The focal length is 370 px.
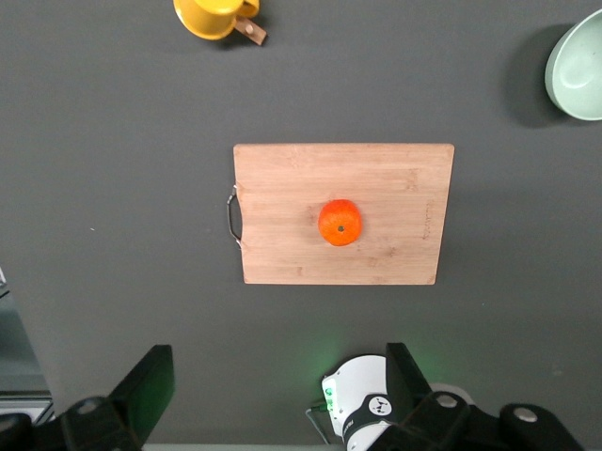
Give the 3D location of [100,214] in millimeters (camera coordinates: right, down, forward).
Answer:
(-340, -25, 606)

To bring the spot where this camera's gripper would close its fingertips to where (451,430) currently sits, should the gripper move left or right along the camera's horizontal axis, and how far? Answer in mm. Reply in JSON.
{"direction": "right", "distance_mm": 48}

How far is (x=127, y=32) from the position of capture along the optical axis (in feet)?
1.657

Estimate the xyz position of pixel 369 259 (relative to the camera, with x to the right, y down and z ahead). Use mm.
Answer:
(109, 51, 611)

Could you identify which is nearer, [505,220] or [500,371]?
[505,220]

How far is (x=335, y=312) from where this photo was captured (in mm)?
665

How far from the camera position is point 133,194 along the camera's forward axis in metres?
0.592

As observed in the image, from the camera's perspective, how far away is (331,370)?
716mm

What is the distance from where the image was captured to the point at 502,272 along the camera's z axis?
628mm

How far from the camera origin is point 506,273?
0.629 meters

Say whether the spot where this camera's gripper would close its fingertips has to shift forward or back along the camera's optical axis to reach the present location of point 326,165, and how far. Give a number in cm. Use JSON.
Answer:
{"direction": "forward", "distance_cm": 39.0}

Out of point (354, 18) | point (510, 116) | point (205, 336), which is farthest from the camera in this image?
point (205, 336)

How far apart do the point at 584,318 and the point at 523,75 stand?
45.4 cm

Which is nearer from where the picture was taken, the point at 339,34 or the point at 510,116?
the point at 339,34

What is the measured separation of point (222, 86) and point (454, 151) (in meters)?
0.361

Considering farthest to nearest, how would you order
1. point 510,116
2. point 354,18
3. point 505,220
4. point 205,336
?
point 205,336, point 505,220, point 510,116, point 354,18

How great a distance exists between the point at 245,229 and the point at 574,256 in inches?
21.98

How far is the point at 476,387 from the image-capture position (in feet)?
2.375

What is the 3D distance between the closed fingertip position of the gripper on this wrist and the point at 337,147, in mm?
428

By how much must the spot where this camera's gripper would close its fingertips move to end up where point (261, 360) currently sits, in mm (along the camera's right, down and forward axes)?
(-73, 194, 547)

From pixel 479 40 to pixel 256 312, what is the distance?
555 millimetres

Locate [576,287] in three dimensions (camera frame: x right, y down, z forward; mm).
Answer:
(481, 103, 637)

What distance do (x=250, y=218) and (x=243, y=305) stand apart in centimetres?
17.6

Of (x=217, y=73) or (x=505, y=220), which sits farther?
(x=505, y=220)

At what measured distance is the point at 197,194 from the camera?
59.0cm

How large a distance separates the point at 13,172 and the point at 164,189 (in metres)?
0.243

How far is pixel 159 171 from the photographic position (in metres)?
0.576
